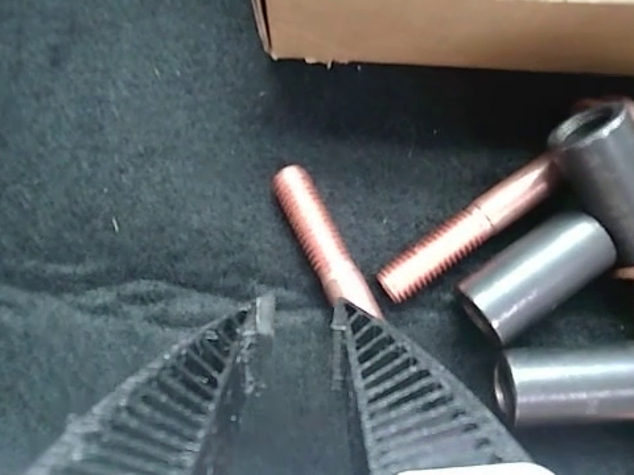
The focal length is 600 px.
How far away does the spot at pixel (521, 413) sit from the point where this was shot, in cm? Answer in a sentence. Its depth is about 12.6cm.
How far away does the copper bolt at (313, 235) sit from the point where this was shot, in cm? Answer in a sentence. Its depth is about 13.9cm.
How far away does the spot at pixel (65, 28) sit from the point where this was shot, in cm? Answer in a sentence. Its depth is about 15.5cm.
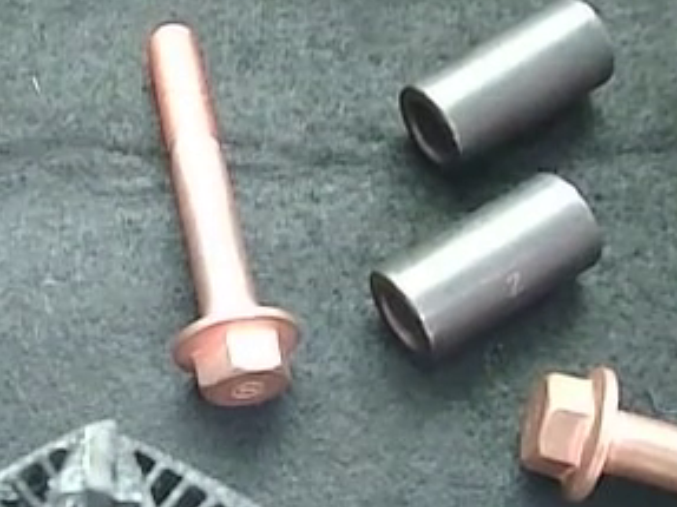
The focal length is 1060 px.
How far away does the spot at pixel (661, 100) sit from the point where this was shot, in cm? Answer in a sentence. Its depth is about 18.7cm.
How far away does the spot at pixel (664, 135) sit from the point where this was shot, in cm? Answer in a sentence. Its depth is about 18.5cm.
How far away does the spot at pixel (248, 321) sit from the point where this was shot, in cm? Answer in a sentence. Its depth is about 15.6cm.
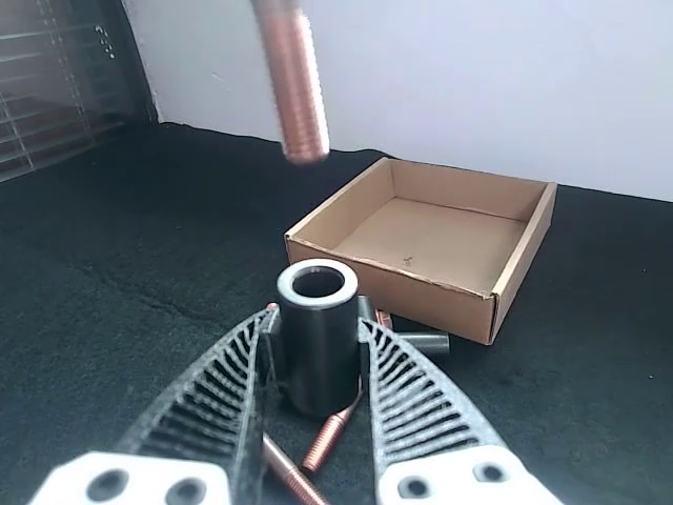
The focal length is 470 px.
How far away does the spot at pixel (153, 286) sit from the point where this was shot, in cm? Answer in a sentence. Its depth is about 35.4cm.
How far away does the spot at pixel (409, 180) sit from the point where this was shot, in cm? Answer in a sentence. Its depth is about 43.2cm.
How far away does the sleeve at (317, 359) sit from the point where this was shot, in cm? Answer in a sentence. Its depth is about 11.6cm.
